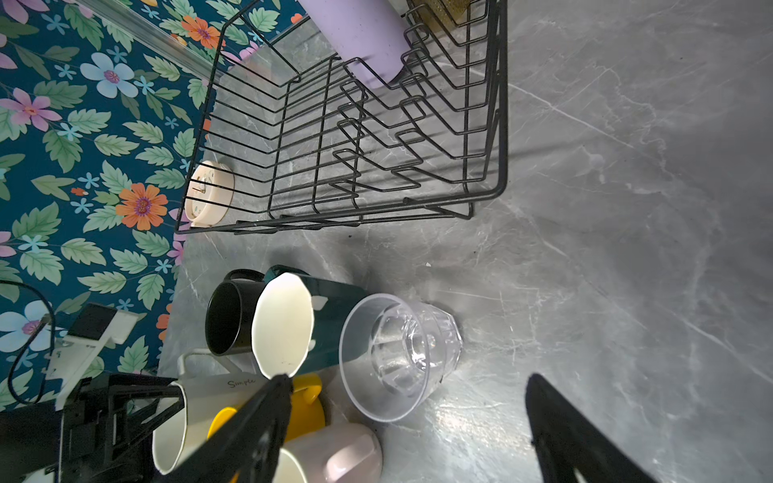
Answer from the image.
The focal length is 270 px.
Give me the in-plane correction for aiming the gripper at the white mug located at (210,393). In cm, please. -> 22.5 centimeters left / 21.2 centimeters down.
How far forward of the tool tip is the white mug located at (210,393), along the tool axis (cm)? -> 14.4 centimeters.
